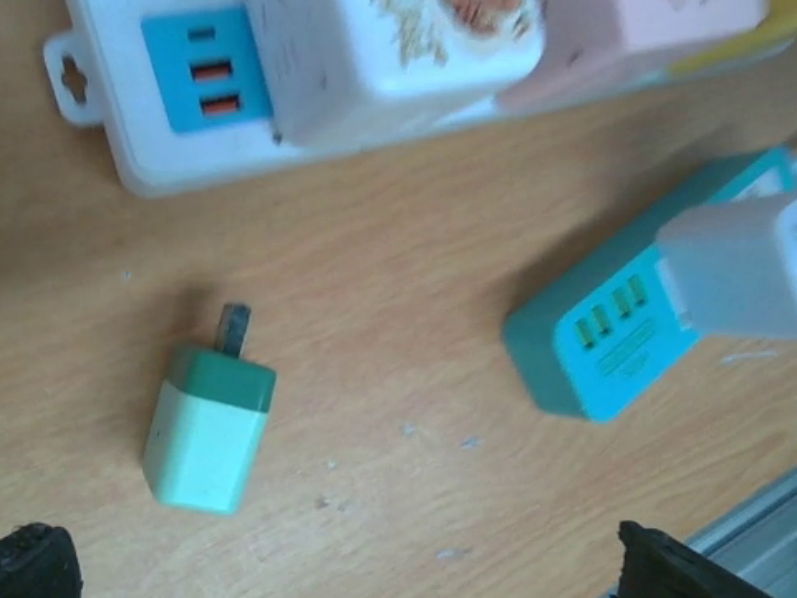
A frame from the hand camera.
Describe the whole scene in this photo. Several plugs and power strips rest on a light wood-grain surface. A two-tone green plug lies on its own at the left, a white strip with a blue USB panel and chunky plugs runs along the top, and a teal block with a row of ports and a pale plug on it sits at the right. Dark gripper tips show in the bottom corners.
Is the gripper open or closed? The gripper is open, with its two dark tips far apart.
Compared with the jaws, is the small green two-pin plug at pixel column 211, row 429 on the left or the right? left
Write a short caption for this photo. Plugs and power strips on a wooden surface
